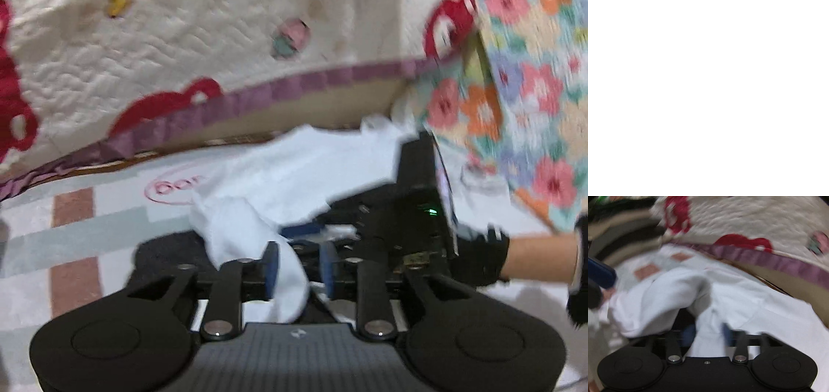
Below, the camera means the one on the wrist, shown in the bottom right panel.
The white shirt at x=746, y=298 lies at roughly 0.224 m from the camera.
Pixel x=673, y=255 lies at roughly 0.358 m from the camera.
Of pixel x=707, y=215 and pixel x=799, y=260, the camera is closer to pixel x=799, y=260.
